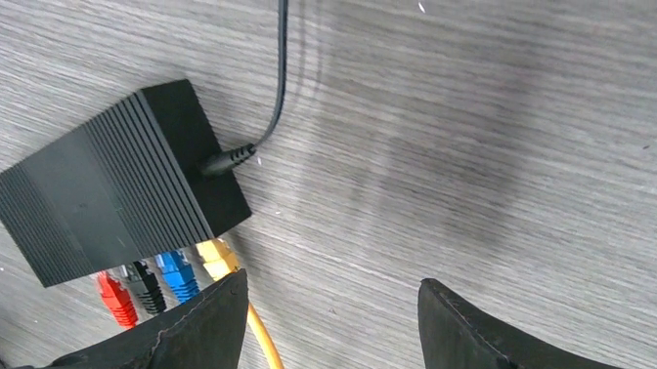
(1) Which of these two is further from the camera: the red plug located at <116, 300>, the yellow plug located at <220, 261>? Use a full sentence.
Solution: In terms of distance to the camera, between the red plug located at <116, 300> and the yellow plug located at <220, 261> the larger belongs to the red plug.
